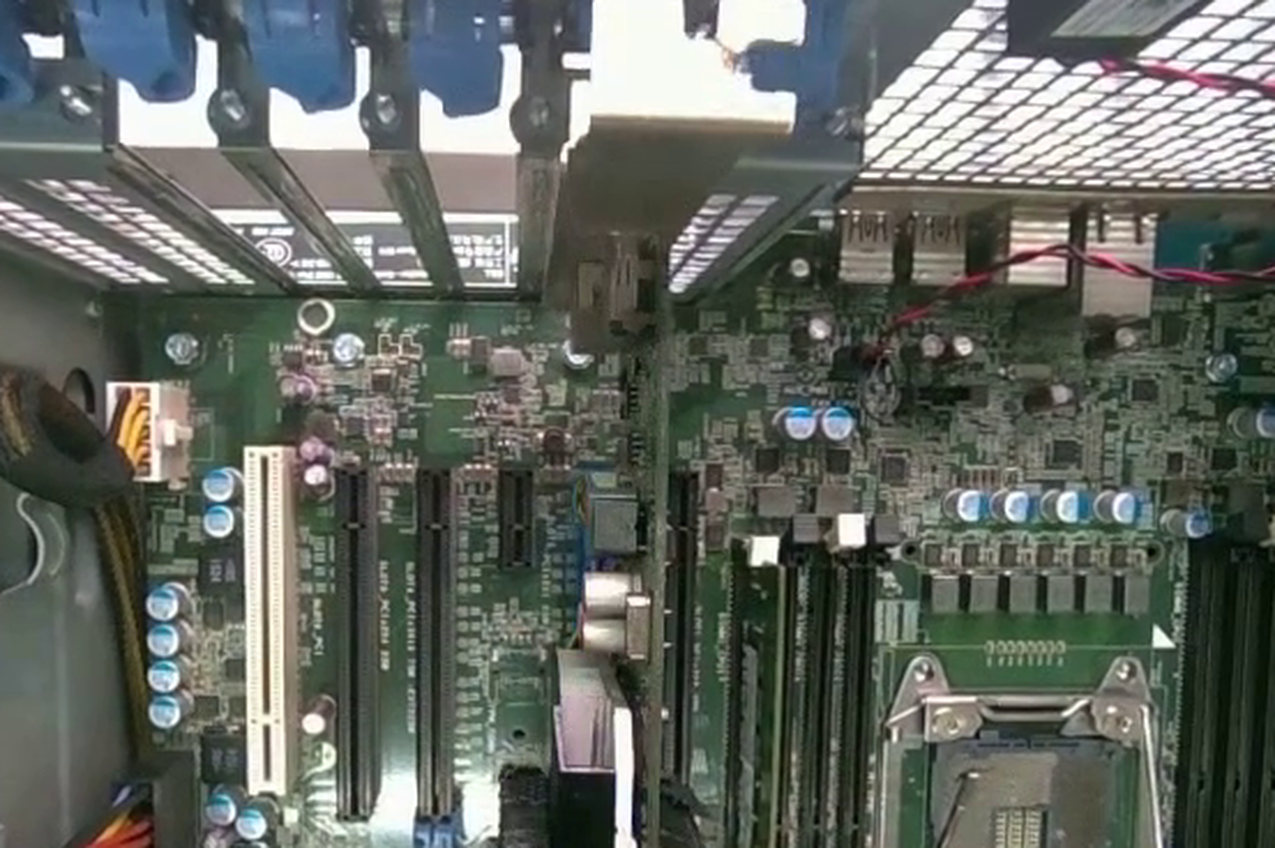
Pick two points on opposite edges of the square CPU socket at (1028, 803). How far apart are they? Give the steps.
Actual size ~ 7.6 cm
Edge pixels: (884, 797), (1158, 810)
Size in the image = sqrt((1158 - 884)**2 + (810 - 797)**2) = 274 px
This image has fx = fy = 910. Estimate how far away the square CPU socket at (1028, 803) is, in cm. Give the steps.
Depth = focal length * actual size / size in the image = 910 * 7.6 / 274 = 25.2 cm
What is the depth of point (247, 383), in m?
0.23
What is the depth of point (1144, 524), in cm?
24.0
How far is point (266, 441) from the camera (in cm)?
23.1
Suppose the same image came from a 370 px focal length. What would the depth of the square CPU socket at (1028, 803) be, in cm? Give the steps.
Depth = focal length * actual size / size in the image = 370 * 7.6 / 274 = 10.3 cm
